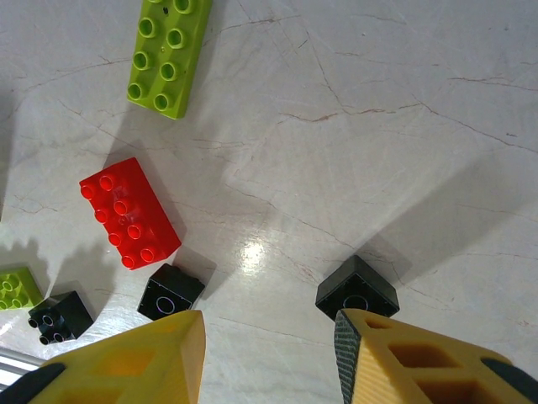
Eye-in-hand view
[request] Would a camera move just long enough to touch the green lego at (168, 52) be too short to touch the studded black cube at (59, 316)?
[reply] Yes.
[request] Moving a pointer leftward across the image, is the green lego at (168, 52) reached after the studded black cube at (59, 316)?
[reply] No.
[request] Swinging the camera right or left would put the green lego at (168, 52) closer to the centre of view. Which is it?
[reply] Left.
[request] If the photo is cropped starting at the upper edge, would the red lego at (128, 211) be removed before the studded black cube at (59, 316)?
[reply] Yes.
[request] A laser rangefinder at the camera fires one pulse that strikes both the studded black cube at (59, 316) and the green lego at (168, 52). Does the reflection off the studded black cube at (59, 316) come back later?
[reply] Yes.
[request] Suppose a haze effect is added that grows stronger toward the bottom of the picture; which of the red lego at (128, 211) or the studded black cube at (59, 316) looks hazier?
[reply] The studded black cube.
